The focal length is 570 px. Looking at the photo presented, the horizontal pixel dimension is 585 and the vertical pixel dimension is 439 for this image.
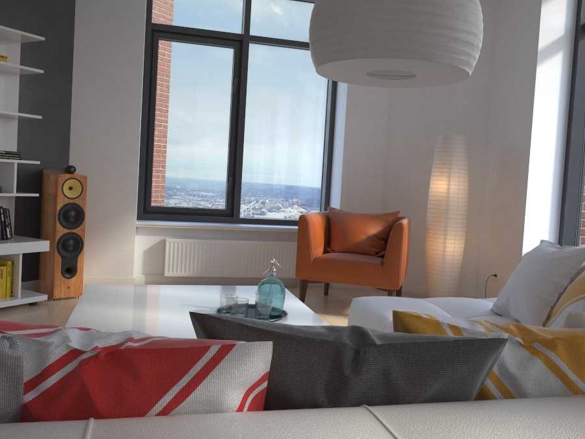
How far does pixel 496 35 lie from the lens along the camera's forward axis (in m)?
5.19

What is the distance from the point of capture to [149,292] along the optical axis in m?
3.01

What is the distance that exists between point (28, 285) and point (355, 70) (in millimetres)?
3903

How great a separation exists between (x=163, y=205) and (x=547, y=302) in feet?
13.1

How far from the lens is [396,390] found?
958mm

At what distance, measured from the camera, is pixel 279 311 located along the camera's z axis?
8.62 ft

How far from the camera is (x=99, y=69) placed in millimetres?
5079

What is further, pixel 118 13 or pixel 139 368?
pixel 118 13

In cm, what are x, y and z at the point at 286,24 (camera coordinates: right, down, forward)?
(-6, -202, 592)

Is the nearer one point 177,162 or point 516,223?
point 516,223

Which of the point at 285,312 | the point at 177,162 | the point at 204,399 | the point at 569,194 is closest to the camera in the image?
the point at 204,399

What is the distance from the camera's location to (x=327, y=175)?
6022mm

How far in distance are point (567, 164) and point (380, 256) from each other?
5.65 feet

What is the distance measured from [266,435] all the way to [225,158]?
5228 mm

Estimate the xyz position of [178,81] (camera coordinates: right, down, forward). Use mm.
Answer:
(-1136, -1375, 5701)

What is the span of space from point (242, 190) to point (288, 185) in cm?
49

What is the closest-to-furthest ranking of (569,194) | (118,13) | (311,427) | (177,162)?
(311,427), (569,194), (118,13), (177,162)

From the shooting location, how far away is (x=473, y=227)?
17.6 ft

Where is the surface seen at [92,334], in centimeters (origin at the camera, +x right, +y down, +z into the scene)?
(-33, 19, 96)

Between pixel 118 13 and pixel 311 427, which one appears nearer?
pixel 311 427

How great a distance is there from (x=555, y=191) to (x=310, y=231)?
207 cm

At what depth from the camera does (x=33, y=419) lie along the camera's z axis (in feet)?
2.88

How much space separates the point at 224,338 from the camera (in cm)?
97
